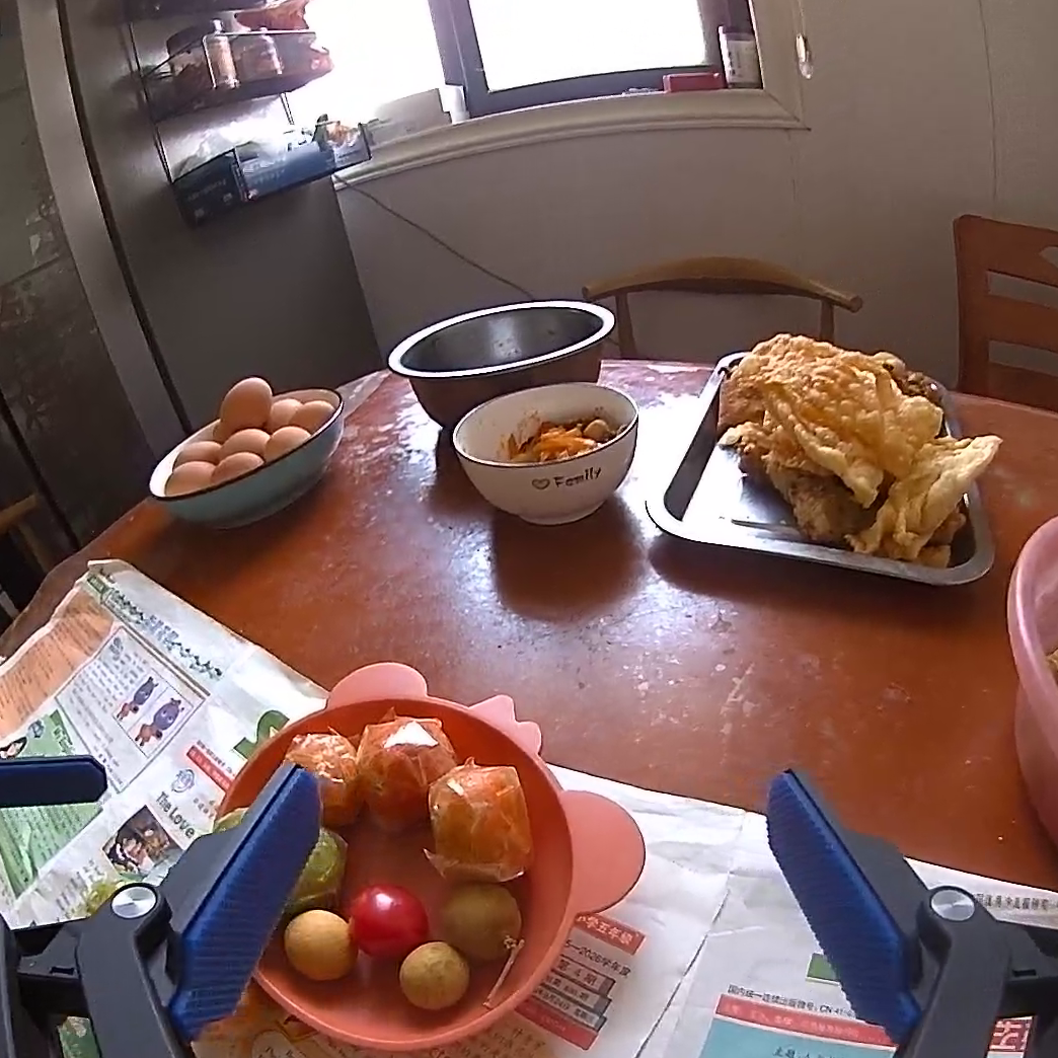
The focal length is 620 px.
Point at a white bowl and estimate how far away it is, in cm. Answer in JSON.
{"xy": [540, 492], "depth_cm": 34.3}
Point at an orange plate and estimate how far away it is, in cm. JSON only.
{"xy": [586, 839], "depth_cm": 20.0}
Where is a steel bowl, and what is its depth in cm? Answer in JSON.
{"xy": [484, 346], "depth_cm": 54.8}
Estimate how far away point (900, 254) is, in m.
0.837
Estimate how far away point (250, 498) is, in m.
0.430
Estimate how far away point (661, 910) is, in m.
0.198
